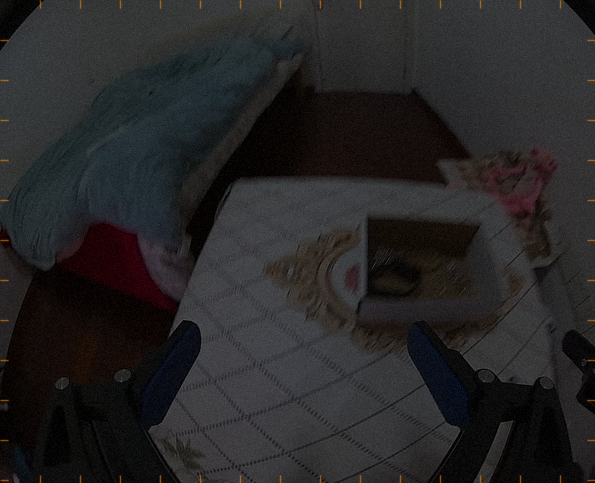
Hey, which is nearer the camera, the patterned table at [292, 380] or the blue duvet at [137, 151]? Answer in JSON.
{"estimate": "patterned table"}

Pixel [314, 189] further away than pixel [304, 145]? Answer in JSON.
{"estimate": false}

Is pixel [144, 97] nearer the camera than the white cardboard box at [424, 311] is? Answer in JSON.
{"estimate": false}

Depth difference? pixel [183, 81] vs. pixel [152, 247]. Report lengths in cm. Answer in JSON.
{"estimate_cm": 70.4}

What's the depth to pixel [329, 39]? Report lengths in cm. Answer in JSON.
{"estimate_cm": 169.9}

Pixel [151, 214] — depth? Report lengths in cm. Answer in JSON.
{"estimate_cm": 41.2}

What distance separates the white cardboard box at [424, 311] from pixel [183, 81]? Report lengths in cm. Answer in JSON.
{"estimate_cm": 162.1}

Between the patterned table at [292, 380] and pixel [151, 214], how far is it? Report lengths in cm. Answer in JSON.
{"estimate_cm": 37.4}

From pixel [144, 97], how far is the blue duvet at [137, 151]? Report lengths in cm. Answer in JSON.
{"estimate_cm": 141.5}

